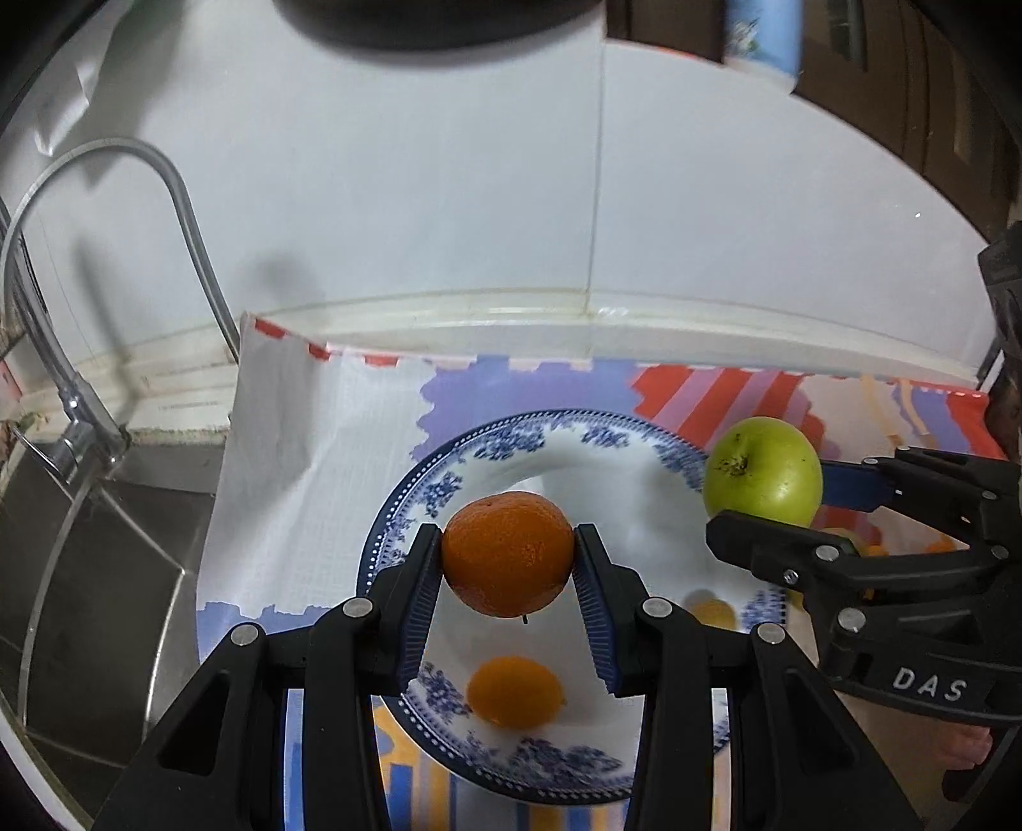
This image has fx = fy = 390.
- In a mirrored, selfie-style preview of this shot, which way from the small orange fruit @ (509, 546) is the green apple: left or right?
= left
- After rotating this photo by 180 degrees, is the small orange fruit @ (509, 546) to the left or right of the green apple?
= right
